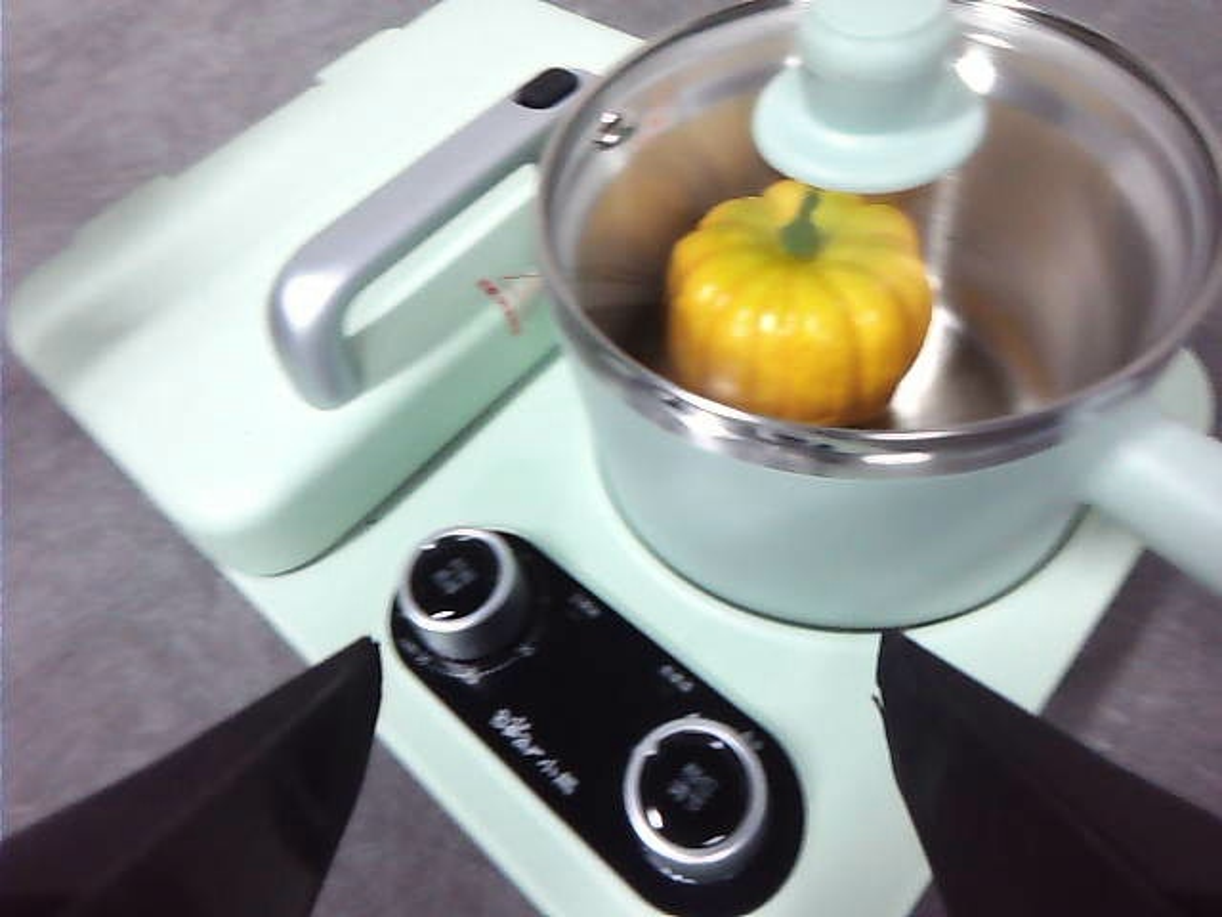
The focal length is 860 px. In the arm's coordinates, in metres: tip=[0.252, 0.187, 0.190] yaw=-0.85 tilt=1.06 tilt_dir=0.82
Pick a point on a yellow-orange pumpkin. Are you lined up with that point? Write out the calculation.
Yellow-orange pumpkin: at (800, 302)
Where the gripper would land if lowered straight down: (697, 844)
Error right in the image ≈ 0.039 m
Error up in the image ≈ 0.131 m
Image right, in the arm's axes = (cos(yaw), sin(yaw)) = (cos(-0.85), sin(-0.85)) = (0.660, -0.751)
Image up, in the arm's axes = (-sin(yaw), cos(yaw)) = (0.751, 0.660)
Move = error right × image right + error up × image up = 0.039 × (0.660, -0.751) + 0.131 × (0.751, 0.660) = (0.124, 0.057) m
Goal = tip + move = (0.252, 0.187) + (0.124, 0.057) = (0.376, 0.244) m
Distance to move = √(0.124² + 0.057²) = 0.136 m
Lined up (within 0.02 m)? 0.136 ≥ 0.02, so no
